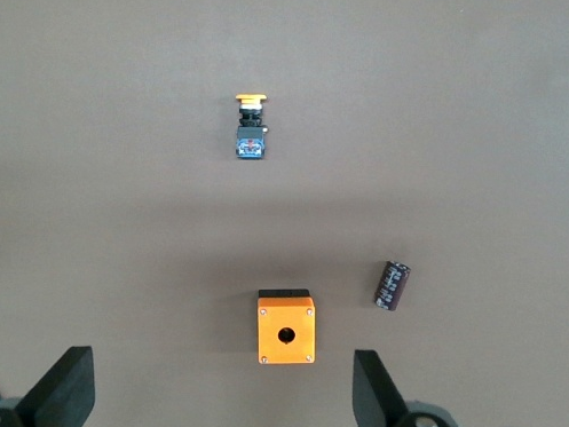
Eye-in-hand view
How far away from the viewer does pixel <342, 289> sit? Pixel <342, 289> sits about 0.632 m away.
distance from camera to pixel <70, 252>? 0.599 m from the camera.
Estimate the distance that separates pixel <26, 250> and pixel <208, 113>. 0.318 m
